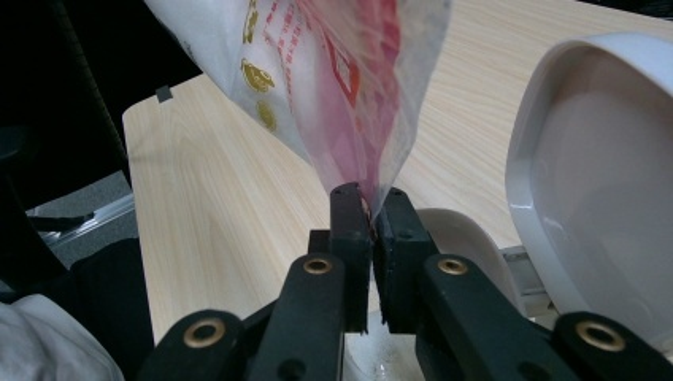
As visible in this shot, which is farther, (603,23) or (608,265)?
(603,23)

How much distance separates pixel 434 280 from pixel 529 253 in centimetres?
7.5

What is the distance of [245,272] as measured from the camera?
10.74 inches

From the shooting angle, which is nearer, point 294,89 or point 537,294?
point 537,294

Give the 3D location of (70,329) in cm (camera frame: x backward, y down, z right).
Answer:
(-32.8, 13.2, -25.4)

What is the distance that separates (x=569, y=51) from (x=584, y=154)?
0.094 ft

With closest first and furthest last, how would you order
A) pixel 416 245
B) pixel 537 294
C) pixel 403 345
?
pixel 416 245, pixel 537 294, pixel 403 345

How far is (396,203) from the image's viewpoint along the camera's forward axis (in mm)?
101

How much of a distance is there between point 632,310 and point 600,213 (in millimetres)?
24

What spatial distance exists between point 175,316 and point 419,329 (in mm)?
237

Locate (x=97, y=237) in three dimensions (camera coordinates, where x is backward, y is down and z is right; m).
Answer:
(-1.217, 0.163, -0.845)

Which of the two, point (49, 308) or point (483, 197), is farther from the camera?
point (49, 308)

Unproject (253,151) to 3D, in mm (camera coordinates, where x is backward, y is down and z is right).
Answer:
(-373, -43, -89)

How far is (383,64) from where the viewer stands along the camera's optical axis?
0.083 meters

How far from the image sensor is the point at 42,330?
12.05 inches

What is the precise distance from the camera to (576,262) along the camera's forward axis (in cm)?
10.2

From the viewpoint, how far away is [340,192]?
111mm

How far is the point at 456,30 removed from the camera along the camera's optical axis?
1.506 feet

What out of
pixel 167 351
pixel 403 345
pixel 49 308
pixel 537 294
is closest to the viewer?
pixel 167 351

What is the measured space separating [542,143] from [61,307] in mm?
450

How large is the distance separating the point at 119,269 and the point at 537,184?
1.434 feet

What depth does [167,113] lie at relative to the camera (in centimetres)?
47.1

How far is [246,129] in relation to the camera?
0.404m
